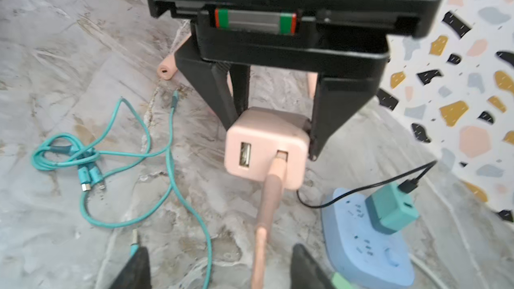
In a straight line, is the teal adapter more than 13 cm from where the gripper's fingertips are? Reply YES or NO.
YES
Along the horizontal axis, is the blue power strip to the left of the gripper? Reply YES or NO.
NO
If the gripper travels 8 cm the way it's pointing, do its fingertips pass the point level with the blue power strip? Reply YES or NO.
NO
